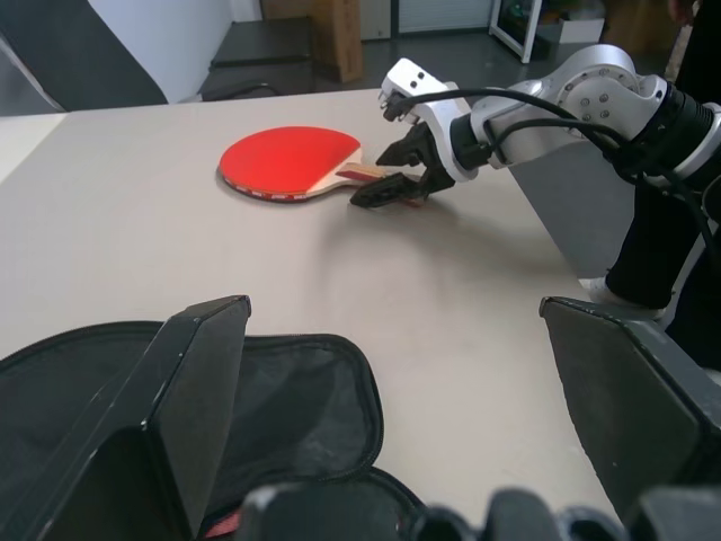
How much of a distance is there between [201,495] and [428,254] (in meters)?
0.327

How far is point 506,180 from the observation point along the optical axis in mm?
460

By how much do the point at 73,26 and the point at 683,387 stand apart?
1084mm

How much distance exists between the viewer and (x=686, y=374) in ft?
0.211

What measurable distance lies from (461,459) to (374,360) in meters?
0.083

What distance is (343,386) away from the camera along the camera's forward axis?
281 millimetres

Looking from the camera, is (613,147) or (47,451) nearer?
(47,451)

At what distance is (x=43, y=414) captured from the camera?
0.270m

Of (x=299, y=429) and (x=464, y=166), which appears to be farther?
(x=464, y=166)

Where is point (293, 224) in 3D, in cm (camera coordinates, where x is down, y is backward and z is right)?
(-4.9, -42.1, -6.2)

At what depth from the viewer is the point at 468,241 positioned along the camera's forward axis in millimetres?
393

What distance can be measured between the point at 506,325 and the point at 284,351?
0.520 feet

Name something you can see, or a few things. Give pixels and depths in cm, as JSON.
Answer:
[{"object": "black fabric", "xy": [283, 395], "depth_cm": 27.7}]

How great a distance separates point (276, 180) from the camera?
0.465m

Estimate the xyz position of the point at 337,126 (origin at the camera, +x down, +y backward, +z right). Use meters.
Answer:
(-0.191, -0.565, -0.028)

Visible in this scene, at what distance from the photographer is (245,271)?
14.74 inches

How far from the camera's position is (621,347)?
7.4cm

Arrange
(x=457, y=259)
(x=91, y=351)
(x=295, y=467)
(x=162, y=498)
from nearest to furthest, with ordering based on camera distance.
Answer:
1. (x=162, y=498)
2. (x=295, y=467)
3. (x=91, y=351)
4. (x=457, y=259)
